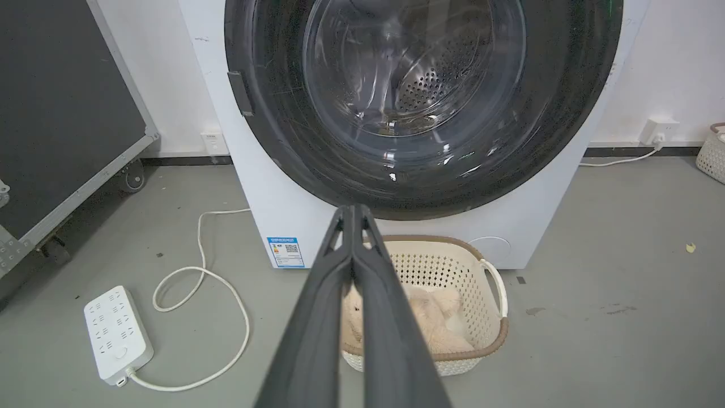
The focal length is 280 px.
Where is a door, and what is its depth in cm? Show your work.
Position in the image: (567, 113)
Edge pixels: (239, 110), (591, 110)
Apparent span = 591 − 239 = 352 px
Actual span ≈ 48.5 cm
Distance = focal length × actual span / apparent span = 280 × 48.5 / 352 = 38.6 cm
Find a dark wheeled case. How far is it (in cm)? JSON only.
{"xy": [62, 113], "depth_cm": 74.0}
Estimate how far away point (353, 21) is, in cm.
38.8
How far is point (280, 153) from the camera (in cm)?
44.4
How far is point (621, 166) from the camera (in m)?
0.987
